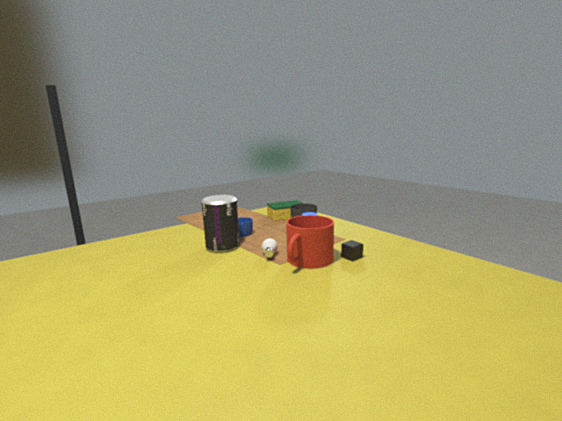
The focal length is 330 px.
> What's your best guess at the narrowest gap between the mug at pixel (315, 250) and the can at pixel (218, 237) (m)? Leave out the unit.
0.118
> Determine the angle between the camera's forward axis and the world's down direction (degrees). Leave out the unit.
75
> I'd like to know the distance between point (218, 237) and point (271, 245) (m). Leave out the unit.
0.115
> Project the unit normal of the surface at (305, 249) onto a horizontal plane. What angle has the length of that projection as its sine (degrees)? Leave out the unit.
90
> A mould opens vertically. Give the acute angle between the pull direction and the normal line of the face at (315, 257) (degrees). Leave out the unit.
90
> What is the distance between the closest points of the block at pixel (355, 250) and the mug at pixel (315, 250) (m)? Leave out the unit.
0.016
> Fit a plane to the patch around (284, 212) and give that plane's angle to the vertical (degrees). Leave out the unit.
1
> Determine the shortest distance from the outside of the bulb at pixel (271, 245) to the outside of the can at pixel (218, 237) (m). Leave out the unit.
0.063
